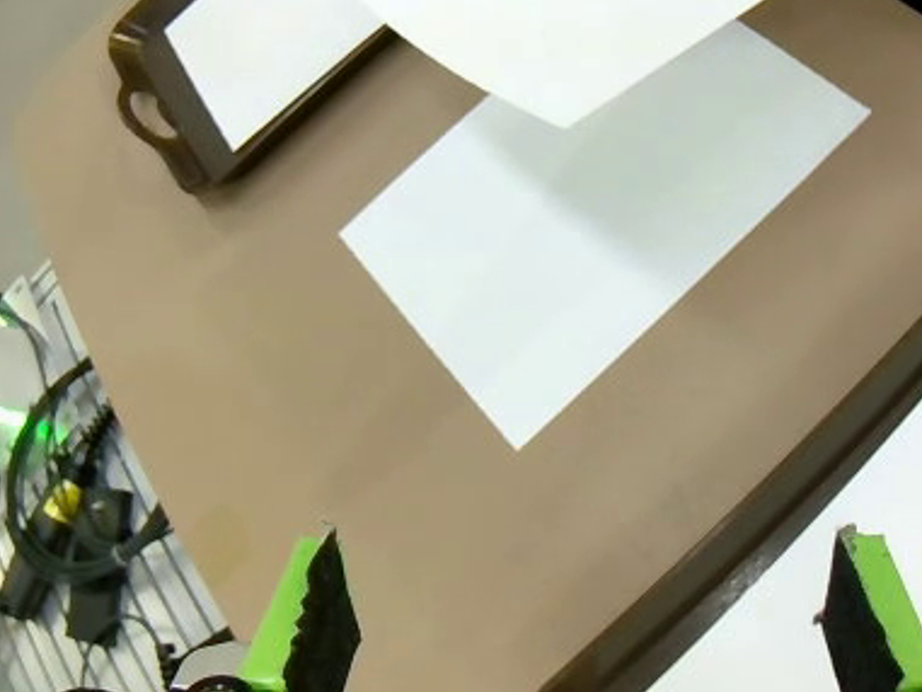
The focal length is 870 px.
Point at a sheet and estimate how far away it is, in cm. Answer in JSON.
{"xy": [536, 240], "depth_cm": 54.0}
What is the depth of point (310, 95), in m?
0.608
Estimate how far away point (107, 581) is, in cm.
68.2
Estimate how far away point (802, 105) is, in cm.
52.5
